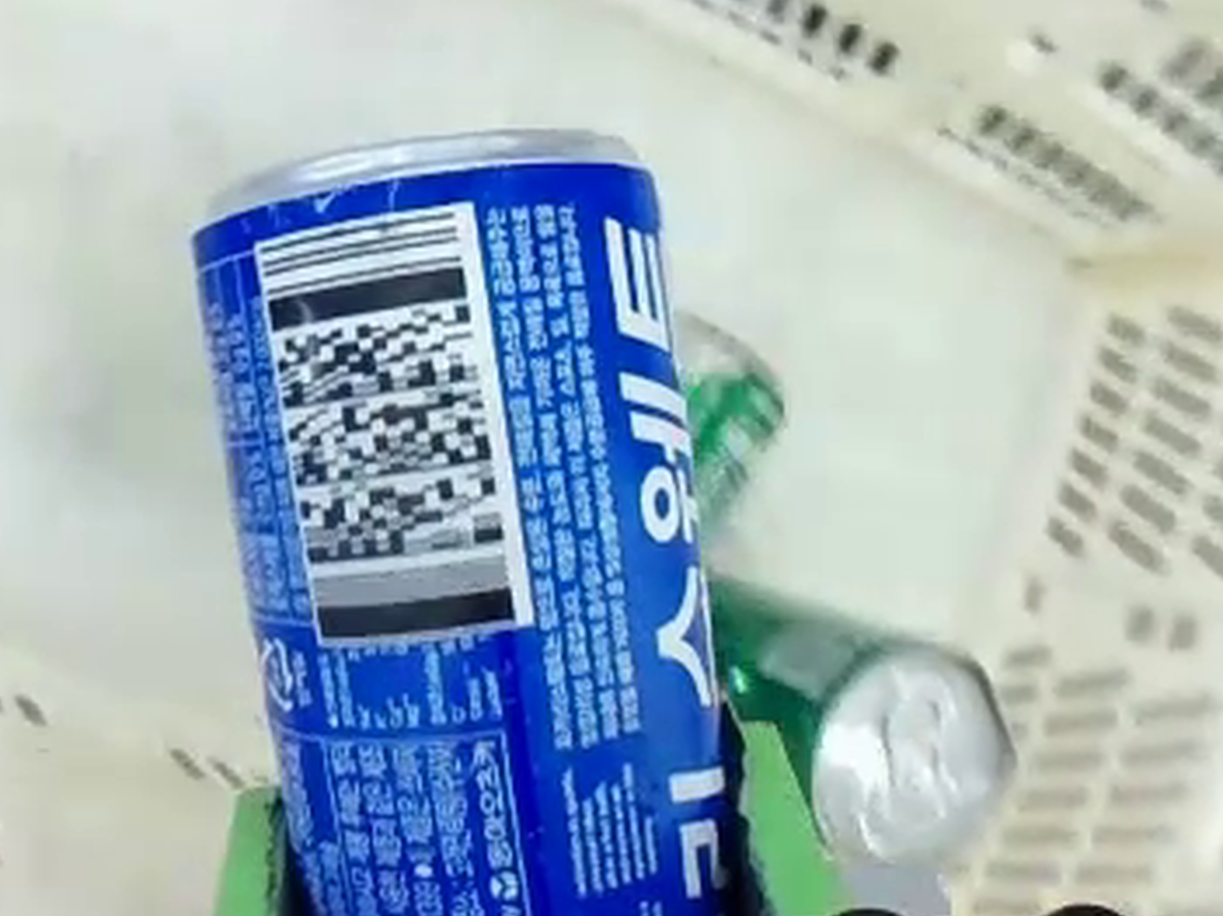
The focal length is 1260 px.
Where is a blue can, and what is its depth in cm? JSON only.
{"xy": [437, 315], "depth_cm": 11.5}
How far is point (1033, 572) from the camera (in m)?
0.386
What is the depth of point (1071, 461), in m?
0.384
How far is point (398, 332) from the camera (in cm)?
11.5
